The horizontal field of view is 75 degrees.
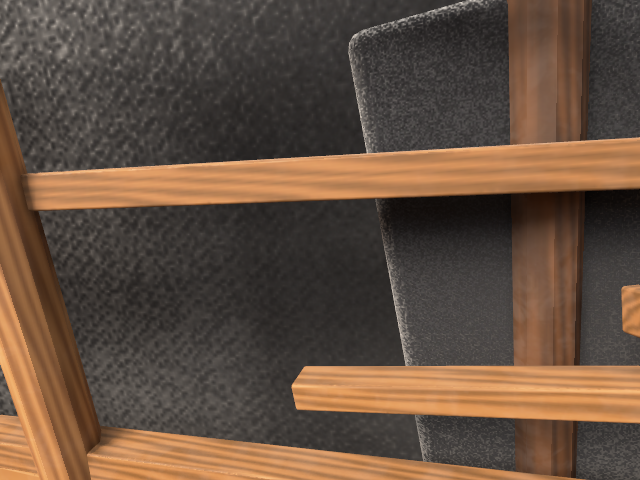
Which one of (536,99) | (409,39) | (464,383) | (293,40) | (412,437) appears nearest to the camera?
(464,383)

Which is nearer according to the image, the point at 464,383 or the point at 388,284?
the point at 464,383

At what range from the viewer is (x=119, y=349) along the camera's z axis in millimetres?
1236

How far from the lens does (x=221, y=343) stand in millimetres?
1158

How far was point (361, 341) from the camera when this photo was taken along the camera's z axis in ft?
3.51

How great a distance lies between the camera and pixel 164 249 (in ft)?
3.71

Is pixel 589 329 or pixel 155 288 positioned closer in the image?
pixel 589 329

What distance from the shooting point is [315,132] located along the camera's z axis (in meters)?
0.98

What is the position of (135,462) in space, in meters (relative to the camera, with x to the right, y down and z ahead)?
(-0.283, 0.341, 0.642)

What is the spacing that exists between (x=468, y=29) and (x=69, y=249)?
1157mm

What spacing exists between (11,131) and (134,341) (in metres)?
0.79

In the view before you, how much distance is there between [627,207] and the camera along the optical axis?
55.1 centimetres

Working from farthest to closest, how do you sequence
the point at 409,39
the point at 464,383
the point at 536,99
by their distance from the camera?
the point at 409,39
the point at 536,99
the point at 464,383

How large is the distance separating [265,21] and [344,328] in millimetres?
754

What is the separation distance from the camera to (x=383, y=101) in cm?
58.5

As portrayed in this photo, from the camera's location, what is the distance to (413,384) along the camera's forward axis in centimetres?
47.9

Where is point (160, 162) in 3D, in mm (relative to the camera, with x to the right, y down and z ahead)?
(-410, -199, 1076)

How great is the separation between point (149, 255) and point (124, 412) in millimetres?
525

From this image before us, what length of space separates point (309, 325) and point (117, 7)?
0.91m

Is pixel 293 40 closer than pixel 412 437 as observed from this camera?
Yes

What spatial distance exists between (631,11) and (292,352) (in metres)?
0.95

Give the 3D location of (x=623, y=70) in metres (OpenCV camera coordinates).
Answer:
(0.377, -0.210, 0.519)

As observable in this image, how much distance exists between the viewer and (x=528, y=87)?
1.722 ft
